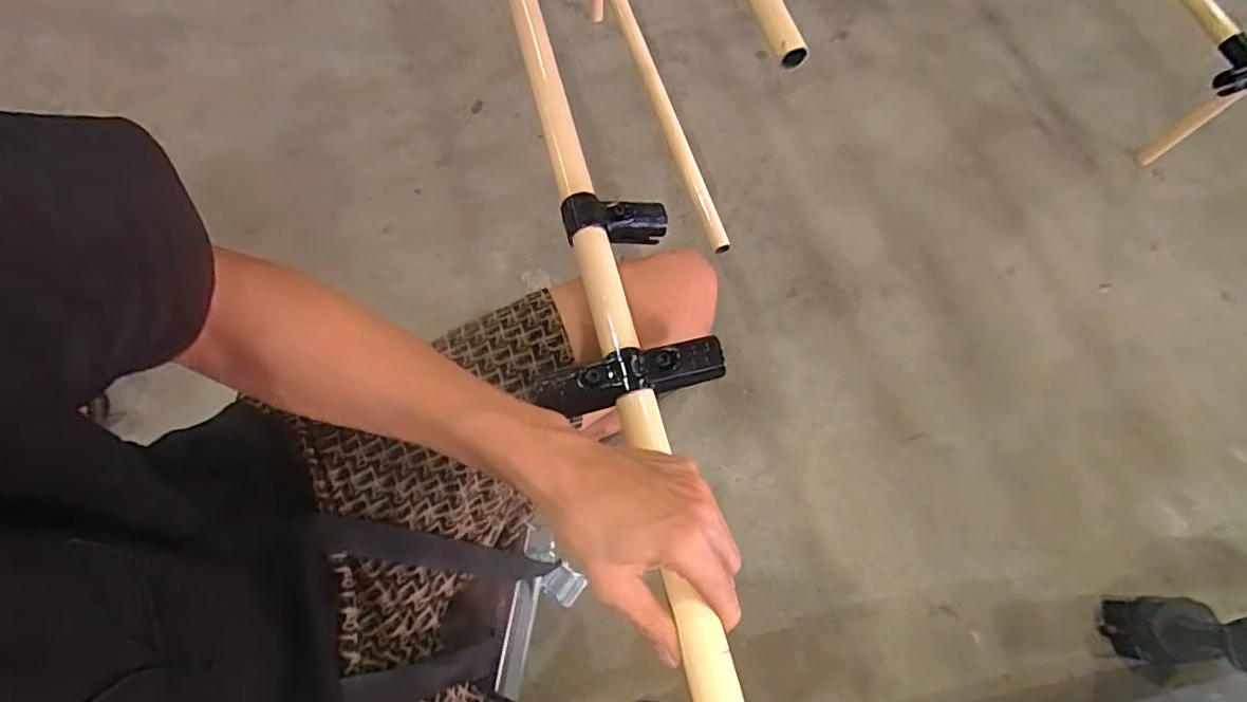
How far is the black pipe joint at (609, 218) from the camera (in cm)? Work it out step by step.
Edge pixels: (561, 217), (668, 220)
Real size ≈ 8.6 cm
Size in the image = √((668 − 561)² + (220 − 217)²) = 107 px
Focal length ≈ 620 px
Distance = focal length × real size / size in the image = 620 × 8.6 / 107 = 49.8 cm
